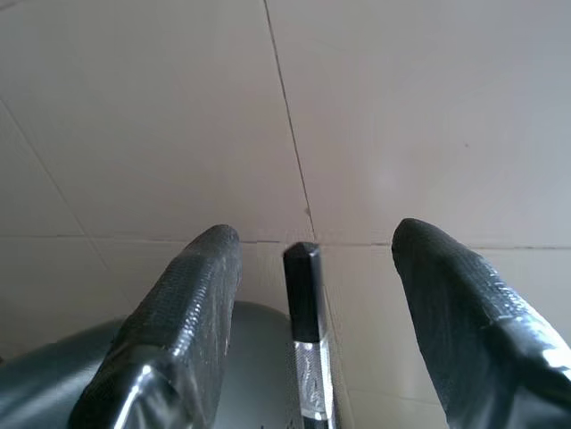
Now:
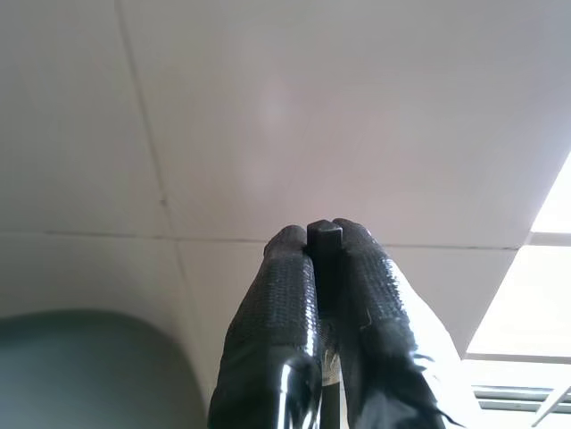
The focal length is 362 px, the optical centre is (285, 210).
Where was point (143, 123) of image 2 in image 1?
[290, 139]
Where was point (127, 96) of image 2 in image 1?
[277, 116]
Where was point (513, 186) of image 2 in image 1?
out of view
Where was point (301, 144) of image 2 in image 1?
[442, 144]
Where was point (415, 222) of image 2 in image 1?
out of view
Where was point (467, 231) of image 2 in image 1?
out of view
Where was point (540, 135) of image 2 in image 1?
out of view
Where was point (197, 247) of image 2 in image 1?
[337, 252]
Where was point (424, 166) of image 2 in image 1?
out of view
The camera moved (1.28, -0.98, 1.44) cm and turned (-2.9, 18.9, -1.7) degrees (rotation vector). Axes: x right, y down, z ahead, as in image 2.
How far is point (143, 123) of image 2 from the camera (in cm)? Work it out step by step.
Same point in image 1: (290, 139)
Lens distortion: small
Without the rotation = (290, 139) rotated by (2.9, -18.9, 1.7) degrees = (169, 114)
Parallax in x = 169 - 143 = 26 px
Pixels from centre = 169 - 285 = -116 px
Depth = (focal length * move right - pixels from centre * move ahead) / parallax = (362 * 1.28 - (-116) * 1.44) / 26 = (463.36 - (-167.04)) / 26 = 630.4 / 26 = 24.2 cm
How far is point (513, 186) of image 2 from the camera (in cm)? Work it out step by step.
Same point in image 1: out of view, so can't triangulate
Depth by eye ≈ 25.4 cm
